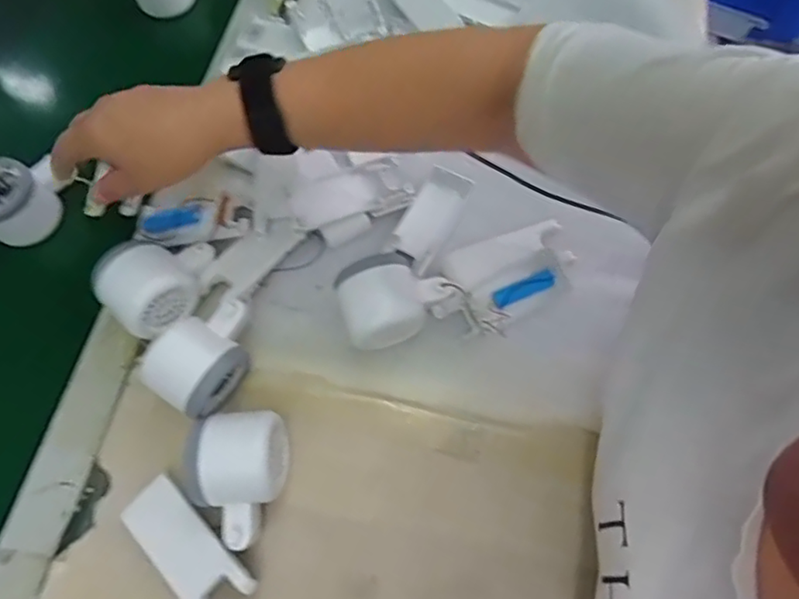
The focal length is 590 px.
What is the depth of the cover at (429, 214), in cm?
49.5
